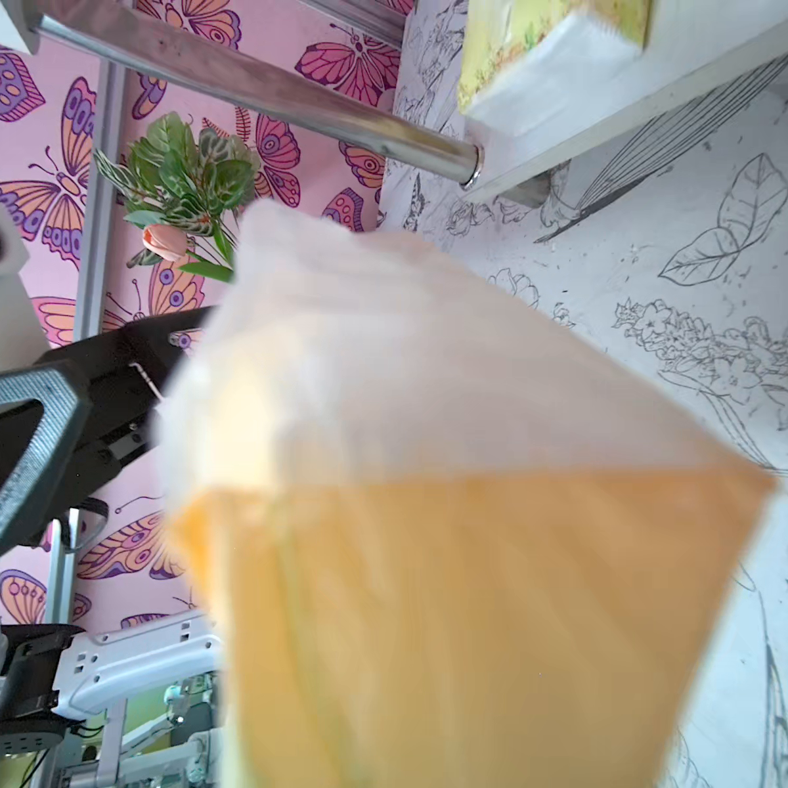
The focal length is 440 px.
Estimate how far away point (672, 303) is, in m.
0.246
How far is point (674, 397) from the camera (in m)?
0.239
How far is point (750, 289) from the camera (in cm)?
21.2
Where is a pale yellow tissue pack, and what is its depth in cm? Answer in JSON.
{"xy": [543, 50], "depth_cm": 21.0}
